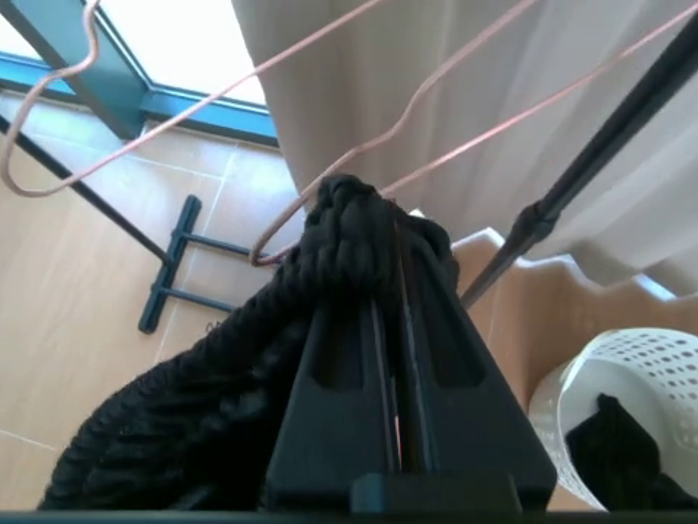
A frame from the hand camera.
distance from the spot at pixel <464, 156> to the spot at pixel <242, 182> (centimeters):
73.8
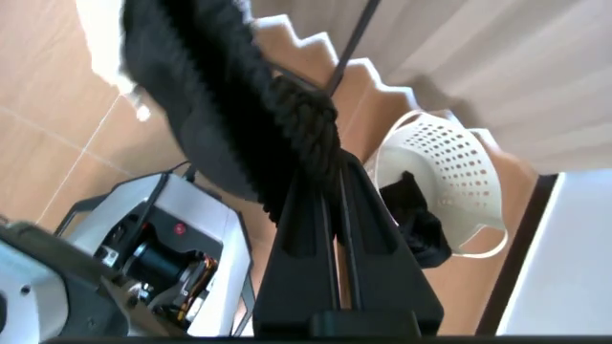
distance from the spot at pixel <349, 30> to the spot at pixel <418, 240> (centimeters):
74.2
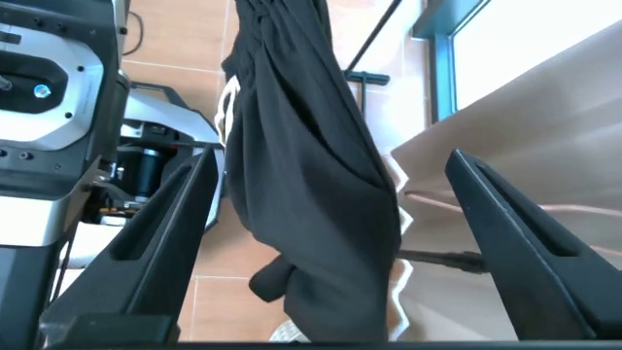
distance from the spot at pixel <523, 64> to the spot at pixel <104, 96> (centimeters):
122.4
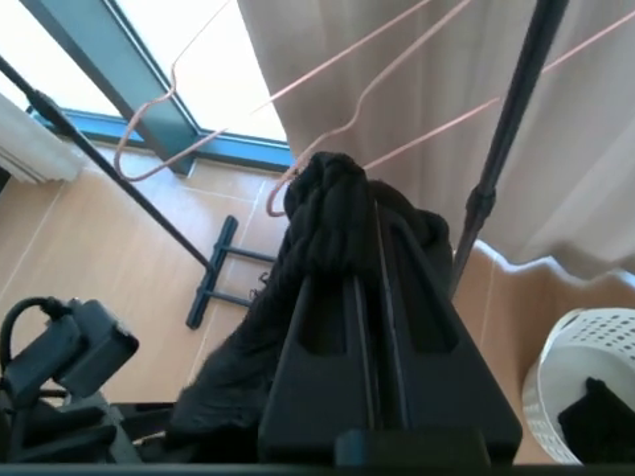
distance from the spot at pixel <557, 192> to the spot at pixel <430, 179> (centimeters):
29.5
